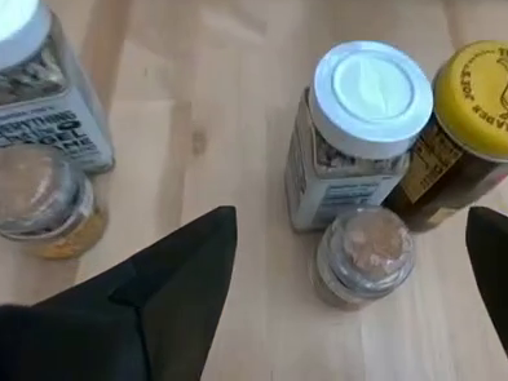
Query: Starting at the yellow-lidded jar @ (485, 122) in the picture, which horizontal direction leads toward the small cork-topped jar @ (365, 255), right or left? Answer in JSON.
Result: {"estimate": "left"}
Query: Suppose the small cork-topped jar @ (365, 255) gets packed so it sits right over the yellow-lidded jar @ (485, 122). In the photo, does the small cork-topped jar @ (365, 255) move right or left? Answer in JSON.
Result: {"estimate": "right"}
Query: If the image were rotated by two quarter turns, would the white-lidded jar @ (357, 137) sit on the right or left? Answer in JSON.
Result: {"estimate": "left"}
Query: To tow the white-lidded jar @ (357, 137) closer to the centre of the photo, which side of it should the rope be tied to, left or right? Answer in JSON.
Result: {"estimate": "left"}
